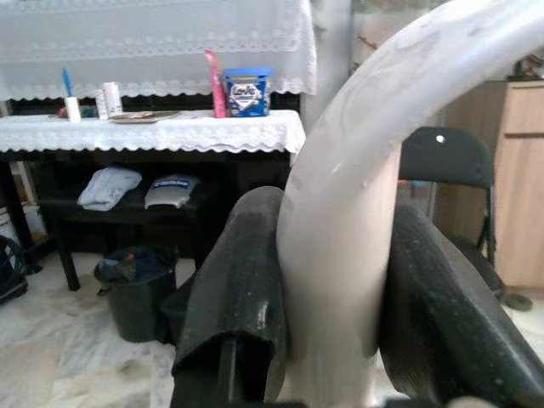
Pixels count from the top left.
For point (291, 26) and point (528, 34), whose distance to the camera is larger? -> point (291, 26)
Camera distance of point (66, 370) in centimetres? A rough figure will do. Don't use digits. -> one hundred six centimetres
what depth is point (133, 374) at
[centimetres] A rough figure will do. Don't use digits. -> one hundred four centimetres
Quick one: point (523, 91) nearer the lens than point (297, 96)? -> yes
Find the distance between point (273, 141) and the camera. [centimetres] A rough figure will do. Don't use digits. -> one hundred fifteen centimetres
